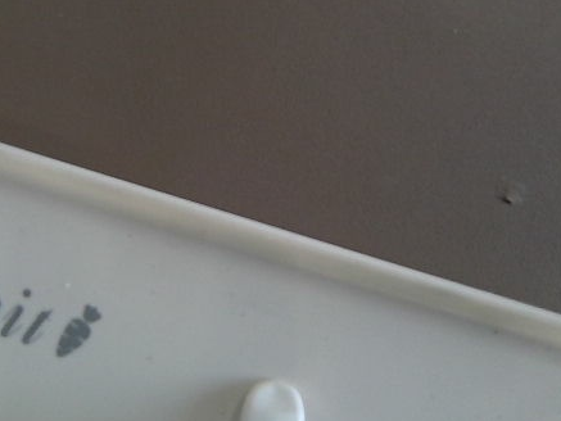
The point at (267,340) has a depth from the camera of 6.6 inches.
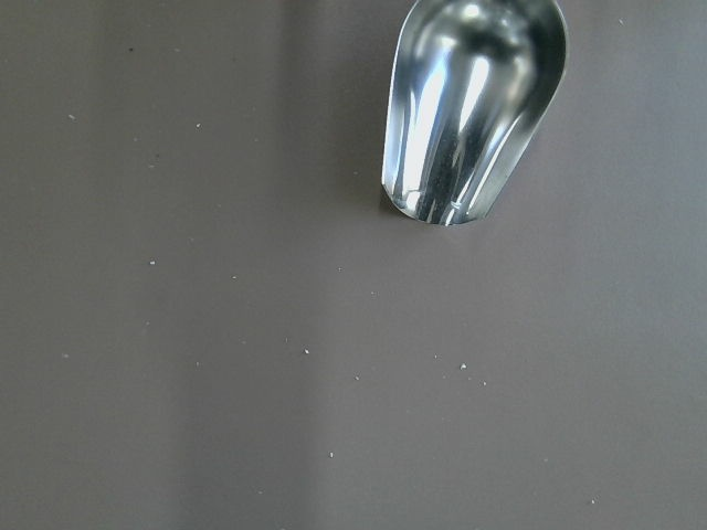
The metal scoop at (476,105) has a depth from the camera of 12.1 inches.
